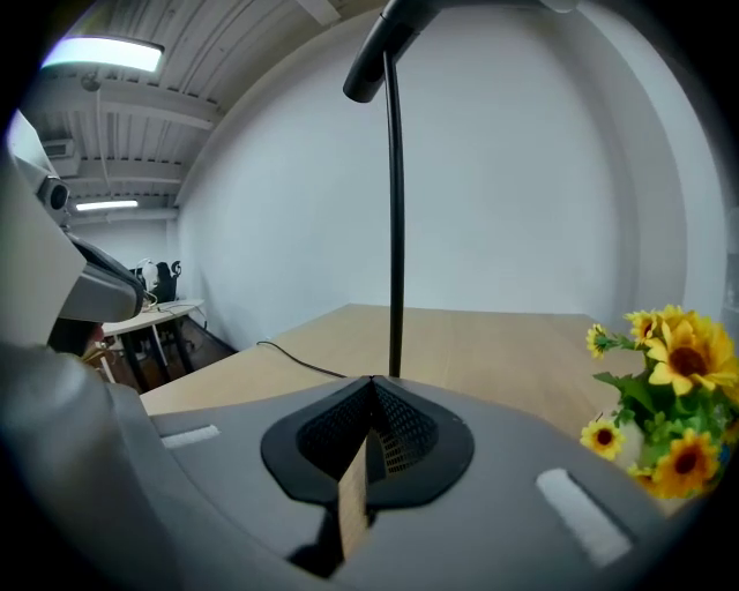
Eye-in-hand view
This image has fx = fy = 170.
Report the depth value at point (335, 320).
56.7 centimetres
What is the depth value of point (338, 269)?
80.3 centimetres
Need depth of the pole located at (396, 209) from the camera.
12.1 centimetres
